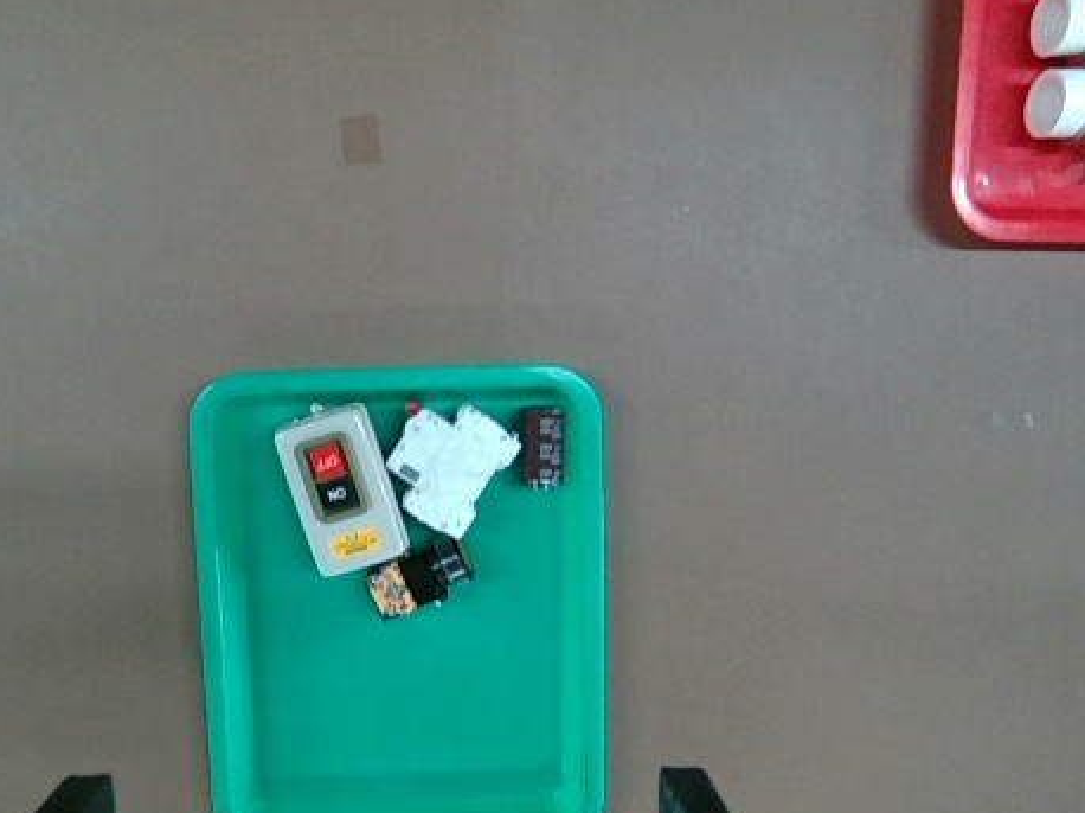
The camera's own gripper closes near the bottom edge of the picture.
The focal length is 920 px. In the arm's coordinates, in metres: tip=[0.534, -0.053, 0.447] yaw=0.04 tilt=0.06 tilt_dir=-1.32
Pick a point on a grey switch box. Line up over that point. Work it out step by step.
Grey switch box: at (337, 489)
Where the gripper would land: (425, 440)
Gap right in the image: about -0.055 m
Gap up in the image: about -0.027 m
Image right, in the arm's axes = (cos(yaw), sin(yaw)) = (cos(0.04), sin(0.04)) = (0.999, 0.040)
Image up, in the arm's axes = (-sin(yaw), cos(yaw)) = (-0.040, 0.999)
Move = gap right * image right + gap up * image up = -0.055 * (0.999, 0.040) + (-0.027) * (-0.040, 0.999) = (-0.054, -0.029) m
New position = tip + move = (0.534, -0.053) + (-0.054, -0.029) = (0.480, -0.082) m
Distance to move = sqrt((-0.054)^2 + (-0.029)^2) = 0.061 m
Lined up already (within 0.02 m)? 0.061 >= 0.02, so no
